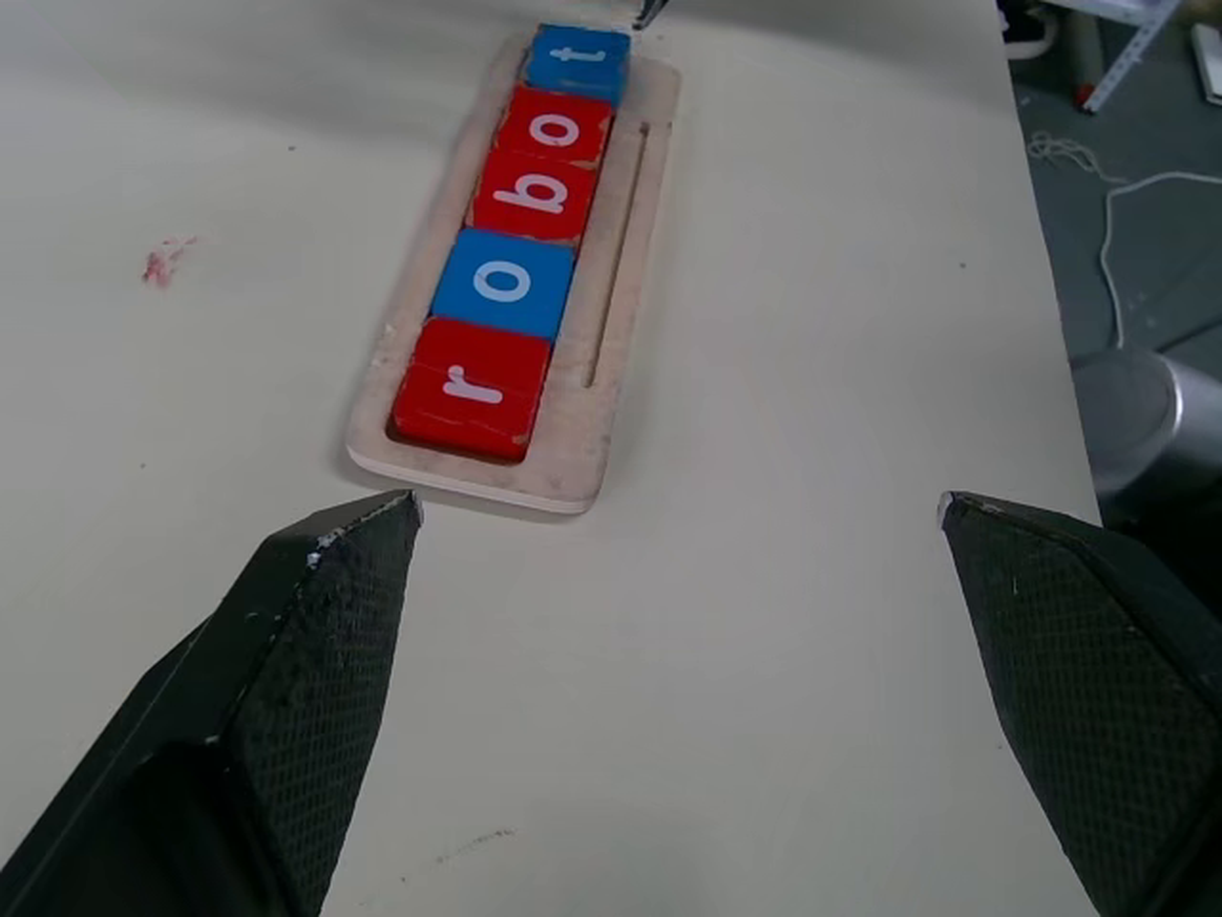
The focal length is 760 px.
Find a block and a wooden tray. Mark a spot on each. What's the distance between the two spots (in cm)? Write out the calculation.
Block: at (472, 381), depth ≈ 17.6 cm
Wooden tray: at (558, 478), depth ≈ 17.3 cm
Difference across the image ≈ 3.0 cm
Depth difference = 17.6 − 17.3 = 0.3 cm
Distance = √(difference across the image² + depth difference²) = √(3.0² + 0.3²) = 3.0 cm
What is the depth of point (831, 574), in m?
0.18
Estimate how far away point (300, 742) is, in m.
0.07
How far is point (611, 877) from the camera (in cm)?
14.0
